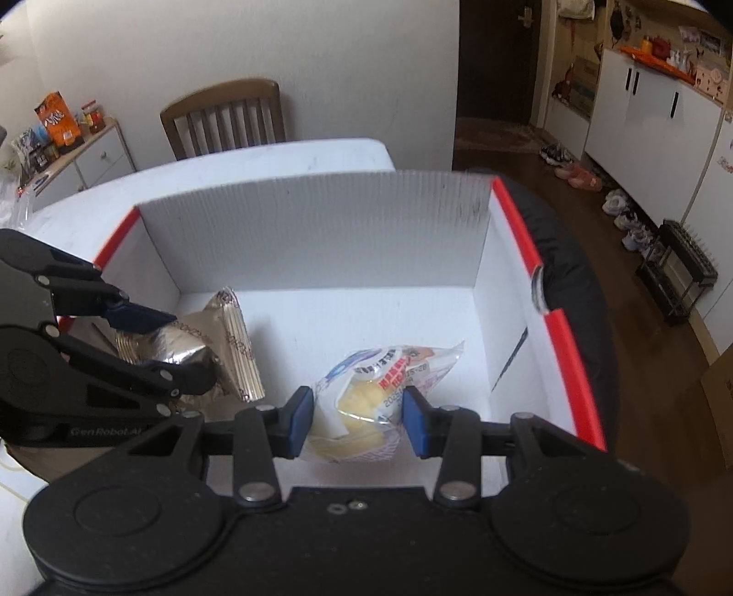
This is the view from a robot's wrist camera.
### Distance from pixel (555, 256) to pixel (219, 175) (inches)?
They're about 18.2 in apart.

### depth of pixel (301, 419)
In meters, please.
Roughly 0.115 m from the viewpoint.

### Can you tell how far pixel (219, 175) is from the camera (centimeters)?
About 46.2 cm.

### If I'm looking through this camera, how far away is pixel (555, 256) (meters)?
Its depth is about 0.247 m.

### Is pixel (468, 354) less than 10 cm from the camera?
no

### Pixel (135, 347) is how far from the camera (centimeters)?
Somewhere near 17.6 cm.

